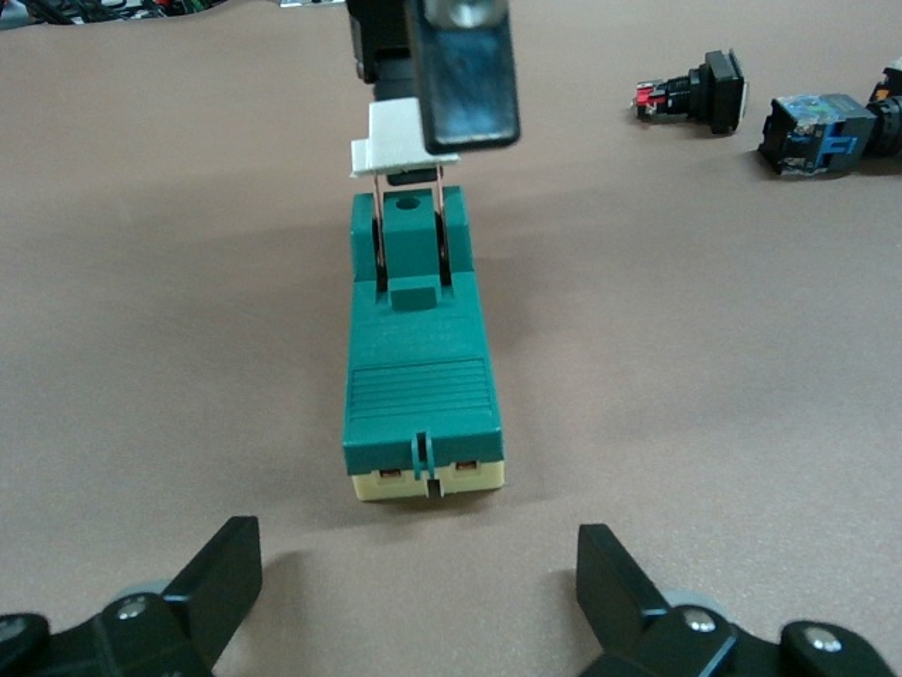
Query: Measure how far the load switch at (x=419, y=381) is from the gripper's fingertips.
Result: The gap is 5.2 cm.
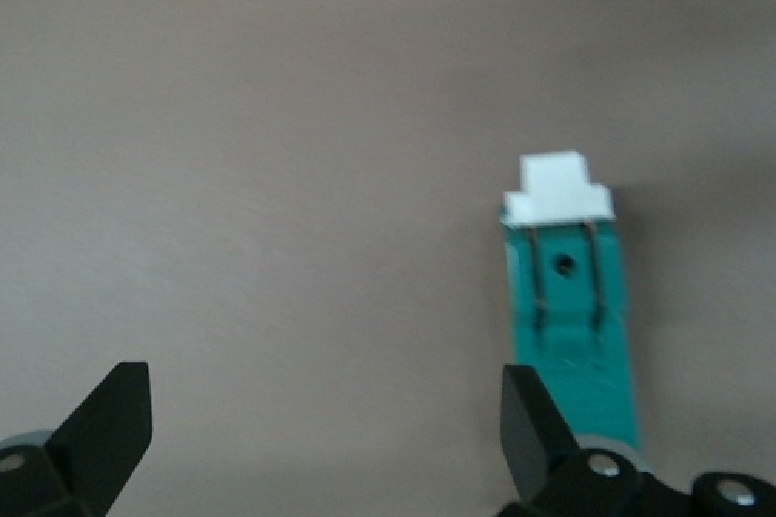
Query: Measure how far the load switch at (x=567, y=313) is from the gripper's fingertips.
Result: The gap is 10.7 cm.
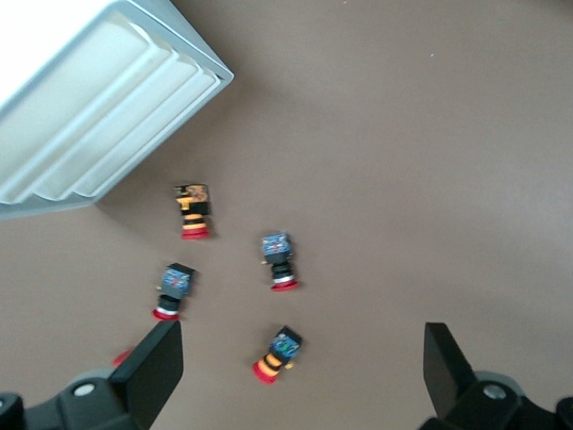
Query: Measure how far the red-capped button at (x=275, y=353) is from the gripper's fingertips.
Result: The gap is 44.9 cm.
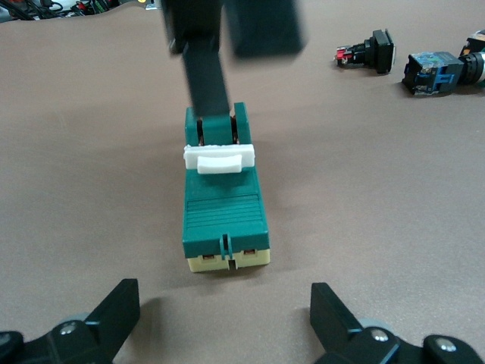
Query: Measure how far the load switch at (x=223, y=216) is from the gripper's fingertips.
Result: The gap is 4.8 cm.
